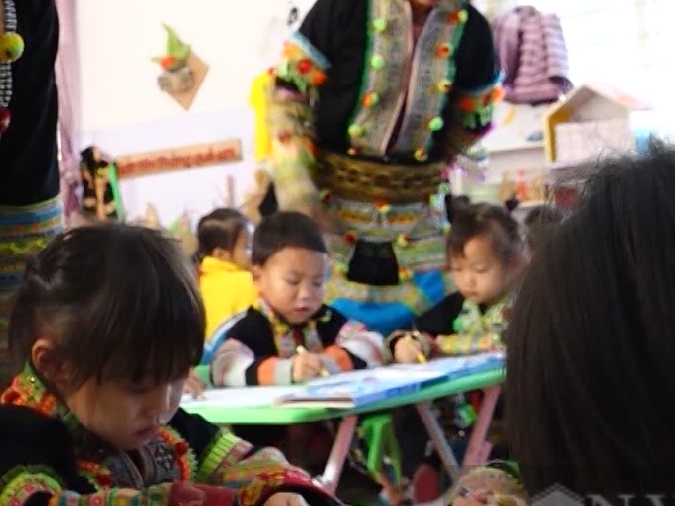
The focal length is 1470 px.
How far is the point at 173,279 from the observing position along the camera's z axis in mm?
1772

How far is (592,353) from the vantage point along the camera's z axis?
2.37ft

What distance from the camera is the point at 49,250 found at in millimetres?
1788

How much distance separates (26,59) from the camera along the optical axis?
176 centimetres

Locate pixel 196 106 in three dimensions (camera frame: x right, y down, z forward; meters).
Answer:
(-0.60, -0.62, 6.18)

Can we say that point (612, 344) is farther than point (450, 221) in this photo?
No

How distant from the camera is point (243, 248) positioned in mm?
4535

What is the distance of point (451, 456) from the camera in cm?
366

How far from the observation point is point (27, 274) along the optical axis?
5.91 ft

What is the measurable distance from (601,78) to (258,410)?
2635 millimetres

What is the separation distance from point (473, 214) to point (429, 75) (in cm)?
53

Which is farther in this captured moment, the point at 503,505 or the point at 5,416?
the point at 5,416

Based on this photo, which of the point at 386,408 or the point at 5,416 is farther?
the point at 386,408

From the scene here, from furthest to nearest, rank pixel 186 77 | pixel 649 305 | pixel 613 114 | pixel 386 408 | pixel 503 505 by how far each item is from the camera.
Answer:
pixel 186 77, pixel 613 114, pixel 386 408, pixel 503 505, pixel 649 305

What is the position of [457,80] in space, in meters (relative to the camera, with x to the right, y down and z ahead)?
(0.29, -0.43, 3.64)

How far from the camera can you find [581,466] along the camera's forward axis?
734mm

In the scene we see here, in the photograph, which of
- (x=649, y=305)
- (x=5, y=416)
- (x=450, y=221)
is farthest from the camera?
(x=450, y=221)

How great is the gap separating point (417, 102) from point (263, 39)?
2.42m

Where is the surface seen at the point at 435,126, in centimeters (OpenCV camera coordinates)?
(24, -31, 362)

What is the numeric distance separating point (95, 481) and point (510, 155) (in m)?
3.68

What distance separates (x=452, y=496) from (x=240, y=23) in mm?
4676

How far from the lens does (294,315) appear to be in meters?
3.66

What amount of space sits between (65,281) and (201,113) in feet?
14.7
